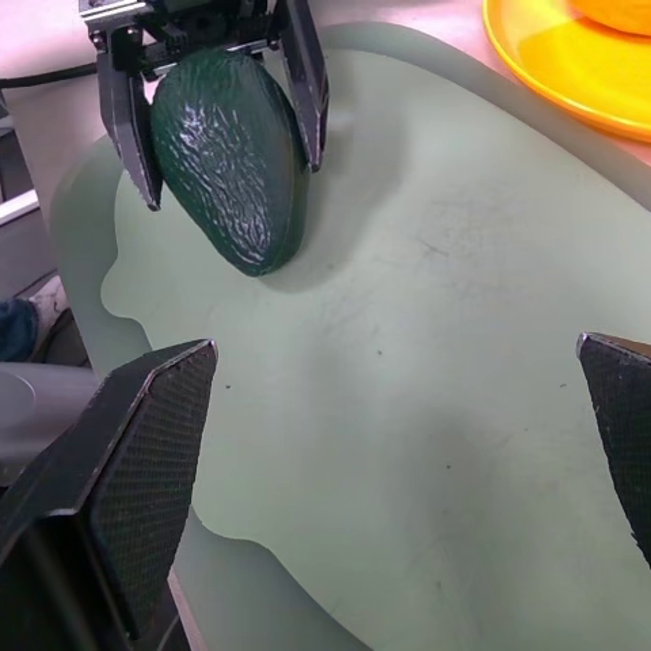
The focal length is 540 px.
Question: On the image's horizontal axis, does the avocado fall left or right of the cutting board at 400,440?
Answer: left

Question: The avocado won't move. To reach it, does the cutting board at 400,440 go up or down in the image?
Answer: up

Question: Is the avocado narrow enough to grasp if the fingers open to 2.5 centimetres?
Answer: nope

